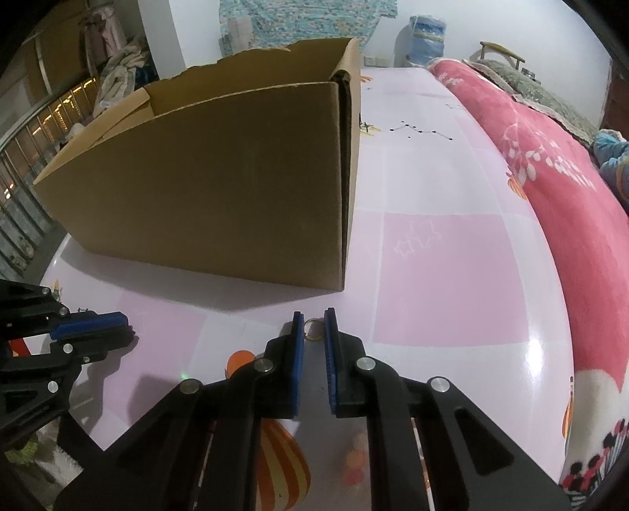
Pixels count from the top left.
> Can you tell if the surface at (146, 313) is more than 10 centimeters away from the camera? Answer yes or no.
yes
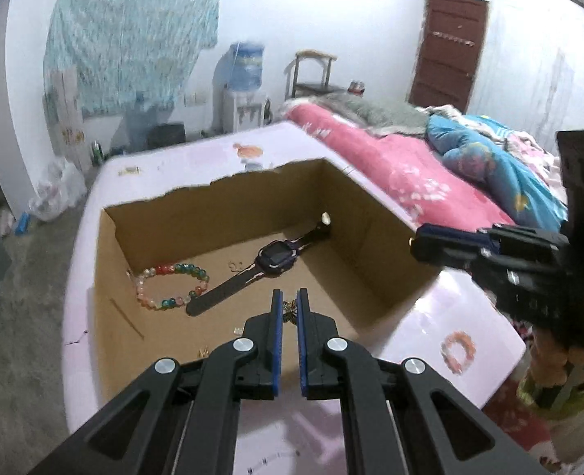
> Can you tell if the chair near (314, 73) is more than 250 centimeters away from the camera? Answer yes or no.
no
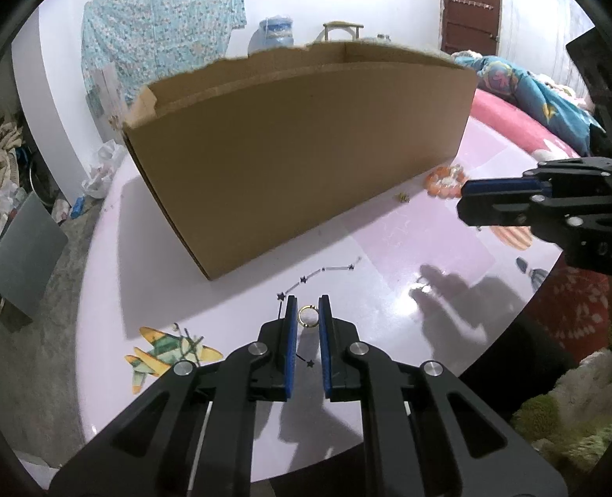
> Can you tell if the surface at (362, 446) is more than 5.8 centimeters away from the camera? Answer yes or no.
yes
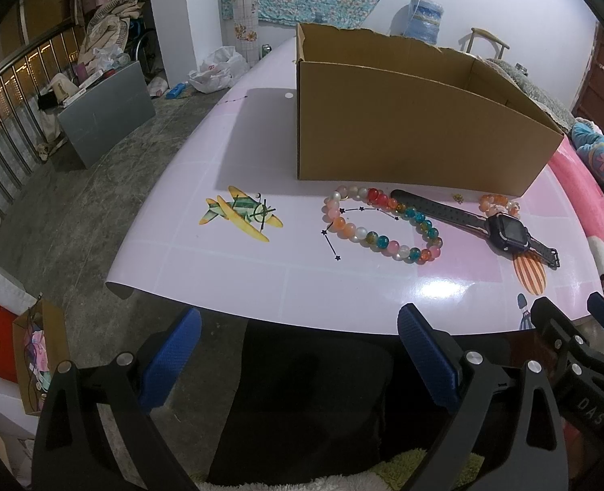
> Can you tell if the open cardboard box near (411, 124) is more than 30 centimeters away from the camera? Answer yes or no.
no
